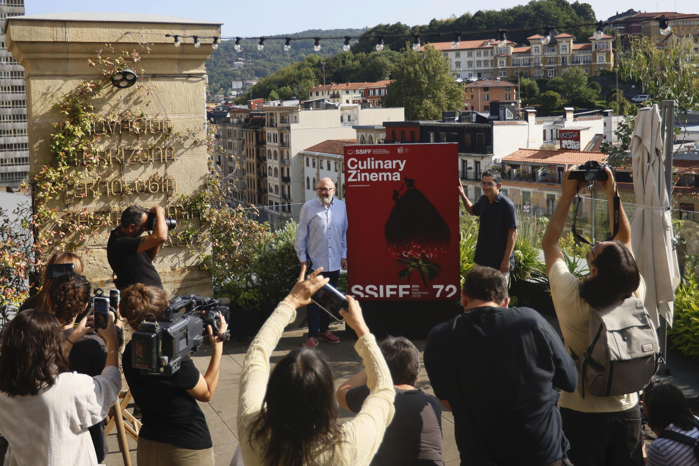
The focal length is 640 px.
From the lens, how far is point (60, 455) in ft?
7.61

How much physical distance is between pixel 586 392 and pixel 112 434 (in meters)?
2.94

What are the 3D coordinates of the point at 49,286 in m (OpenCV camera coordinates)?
(-1.39, 0.25, 2.95)

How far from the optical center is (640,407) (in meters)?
3.14

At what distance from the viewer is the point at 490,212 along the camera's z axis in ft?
17.3

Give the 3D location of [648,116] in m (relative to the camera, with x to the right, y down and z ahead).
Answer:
(1.90, -0.74, 4.04)

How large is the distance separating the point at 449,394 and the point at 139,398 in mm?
1227

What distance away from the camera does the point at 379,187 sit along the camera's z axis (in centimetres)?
569

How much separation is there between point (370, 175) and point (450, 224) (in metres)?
0.85

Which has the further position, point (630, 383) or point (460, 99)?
point (460, 99)

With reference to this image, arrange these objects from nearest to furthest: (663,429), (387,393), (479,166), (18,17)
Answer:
1. (387,393)
2. (663,429)
3. (18,17)
4. (479,166)

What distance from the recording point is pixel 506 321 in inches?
93.7

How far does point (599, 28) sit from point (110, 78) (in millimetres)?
5356

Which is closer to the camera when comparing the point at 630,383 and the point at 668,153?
the point at 630,383

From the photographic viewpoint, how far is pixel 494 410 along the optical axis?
2363mm

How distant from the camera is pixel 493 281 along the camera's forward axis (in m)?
2.50

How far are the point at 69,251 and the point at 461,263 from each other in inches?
140

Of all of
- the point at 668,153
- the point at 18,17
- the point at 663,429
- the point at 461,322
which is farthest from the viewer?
the point at 18,17

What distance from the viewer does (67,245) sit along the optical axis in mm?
5477

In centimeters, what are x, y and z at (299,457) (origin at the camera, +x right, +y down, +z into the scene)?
(-14, 62, 177)

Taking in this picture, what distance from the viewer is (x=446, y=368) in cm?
246

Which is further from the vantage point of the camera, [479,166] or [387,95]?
[387,95]

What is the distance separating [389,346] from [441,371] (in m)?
0.32
